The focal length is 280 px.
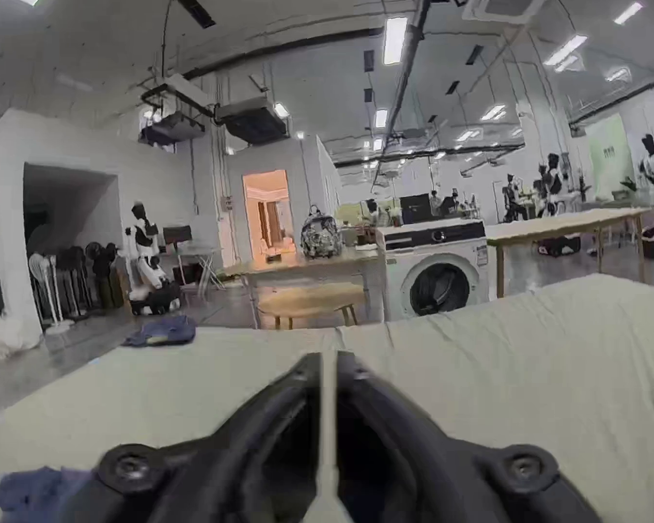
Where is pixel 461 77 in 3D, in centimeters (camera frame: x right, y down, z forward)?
(452.8, -593.7, 702.2)

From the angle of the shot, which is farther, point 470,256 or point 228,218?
point 228,218

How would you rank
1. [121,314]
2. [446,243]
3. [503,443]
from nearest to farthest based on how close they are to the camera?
[503,443] → [446,243] → [121,314]

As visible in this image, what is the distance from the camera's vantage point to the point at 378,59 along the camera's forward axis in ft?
19.895

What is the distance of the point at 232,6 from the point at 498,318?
577.5cm

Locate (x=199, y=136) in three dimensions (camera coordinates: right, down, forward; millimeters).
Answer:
(-3036, -2906, 5639)

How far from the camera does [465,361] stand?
58.8 centimetres

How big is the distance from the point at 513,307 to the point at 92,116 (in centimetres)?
762.4

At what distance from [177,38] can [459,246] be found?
6.158m

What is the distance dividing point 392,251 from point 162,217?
208.74 inches

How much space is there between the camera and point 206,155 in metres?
5.705

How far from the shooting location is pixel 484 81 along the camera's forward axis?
239.28 inches

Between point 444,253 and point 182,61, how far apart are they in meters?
6.293

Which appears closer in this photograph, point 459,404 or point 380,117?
point 459,404

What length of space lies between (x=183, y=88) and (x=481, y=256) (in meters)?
4.545

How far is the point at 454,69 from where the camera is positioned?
21.498ft

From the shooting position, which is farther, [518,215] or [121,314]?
[518,215]

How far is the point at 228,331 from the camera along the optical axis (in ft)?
3.308

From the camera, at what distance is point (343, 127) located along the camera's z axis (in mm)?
8465

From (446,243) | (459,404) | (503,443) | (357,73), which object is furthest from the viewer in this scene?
(357,73)

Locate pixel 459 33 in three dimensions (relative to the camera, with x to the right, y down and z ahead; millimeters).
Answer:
(3333, -5487, 4673)

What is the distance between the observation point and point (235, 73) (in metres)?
5.751

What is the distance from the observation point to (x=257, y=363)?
0.738 metres
